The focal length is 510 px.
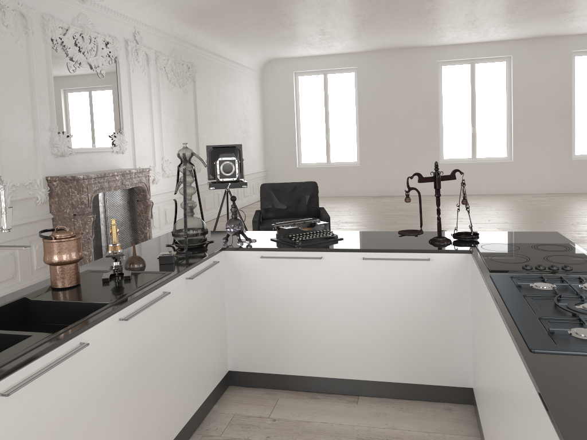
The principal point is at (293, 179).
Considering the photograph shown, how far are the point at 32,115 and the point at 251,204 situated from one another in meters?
7.46

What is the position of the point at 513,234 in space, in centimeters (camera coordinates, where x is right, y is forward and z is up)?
(137, 316, -34)

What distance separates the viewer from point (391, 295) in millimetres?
2907

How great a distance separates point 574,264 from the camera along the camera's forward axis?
2.36 metres

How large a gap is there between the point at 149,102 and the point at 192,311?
235 inches

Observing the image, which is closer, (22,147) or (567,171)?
(22,147)

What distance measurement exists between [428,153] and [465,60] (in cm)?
254

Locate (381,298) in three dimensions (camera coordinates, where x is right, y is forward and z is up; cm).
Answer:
(51, 292, -69)

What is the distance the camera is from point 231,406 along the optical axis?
2.94m

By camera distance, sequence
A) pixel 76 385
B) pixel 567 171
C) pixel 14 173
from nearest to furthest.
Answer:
pixel 76 385
pixel 14 173
pixel 567 171

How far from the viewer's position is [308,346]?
3.05 metres

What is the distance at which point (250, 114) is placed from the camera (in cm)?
1303

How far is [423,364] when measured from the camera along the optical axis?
9.50 ft

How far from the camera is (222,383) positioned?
308 centimetres

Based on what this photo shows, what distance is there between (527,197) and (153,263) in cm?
1103

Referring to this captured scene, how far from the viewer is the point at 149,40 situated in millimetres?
8103

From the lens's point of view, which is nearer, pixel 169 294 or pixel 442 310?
pixel 169 294

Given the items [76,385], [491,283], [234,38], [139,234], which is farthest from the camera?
[234,38]

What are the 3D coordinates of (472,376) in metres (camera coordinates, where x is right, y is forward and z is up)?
(1.00, 2.84, -1.10)

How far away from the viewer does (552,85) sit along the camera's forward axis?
40.7 feet

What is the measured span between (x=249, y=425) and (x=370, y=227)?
6.26 metres

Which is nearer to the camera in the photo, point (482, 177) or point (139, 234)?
point (139, 234)

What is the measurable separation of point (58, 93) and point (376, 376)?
4977mm
